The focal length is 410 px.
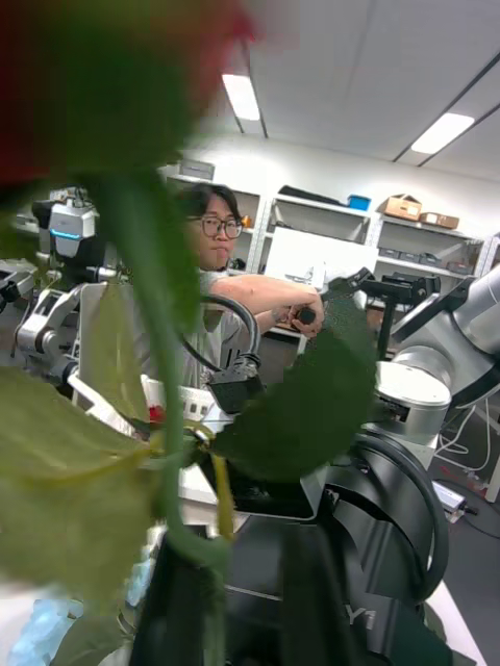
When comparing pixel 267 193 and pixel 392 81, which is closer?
pixel 392 81

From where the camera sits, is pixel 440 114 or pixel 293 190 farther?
pixel 293 190

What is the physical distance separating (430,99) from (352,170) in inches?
73.22

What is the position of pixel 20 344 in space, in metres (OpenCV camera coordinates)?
(-1.140, 0.059, 2.037)

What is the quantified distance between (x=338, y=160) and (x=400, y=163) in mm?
799

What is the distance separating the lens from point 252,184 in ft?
18.32

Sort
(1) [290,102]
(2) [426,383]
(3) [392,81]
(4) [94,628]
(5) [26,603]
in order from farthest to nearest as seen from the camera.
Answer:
(1) [290,102], (3) [392,81], (5) [26,603], (4) [94,628], (2) [426,383]

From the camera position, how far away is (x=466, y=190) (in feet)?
16.90

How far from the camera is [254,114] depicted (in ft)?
15.59

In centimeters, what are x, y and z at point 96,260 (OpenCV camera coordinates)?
(-81.8, -39.4, 220.7)

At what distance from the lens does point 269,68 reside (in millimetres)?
3584

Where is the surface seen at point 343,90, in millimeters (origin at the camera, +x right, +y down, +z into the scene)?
(868, -2214, 3675)

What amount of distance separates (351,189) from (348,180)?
130 millimetres

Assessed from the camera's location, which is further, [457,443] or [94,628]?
[457,443]

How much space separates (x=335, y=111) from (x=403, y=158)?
136.3cm

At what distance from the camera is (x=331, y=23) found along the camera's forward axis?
279.2 centimetres

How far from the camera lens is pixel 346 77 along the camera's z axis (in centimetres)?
346.2

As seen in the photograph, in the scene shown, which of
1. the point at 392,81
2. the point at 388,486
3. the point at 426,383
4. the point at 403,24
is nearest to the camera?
the point at 388,486

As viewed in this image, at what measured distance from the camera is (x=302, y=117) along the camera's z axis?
448.8 cm

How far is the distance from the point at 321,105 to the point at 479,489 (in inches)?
147.03

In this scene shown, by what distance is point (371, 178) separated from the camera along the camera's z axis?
5.34 m

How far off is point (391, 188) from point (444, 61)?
241.3 cm

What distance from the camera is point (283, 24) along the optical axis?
291.6 cm
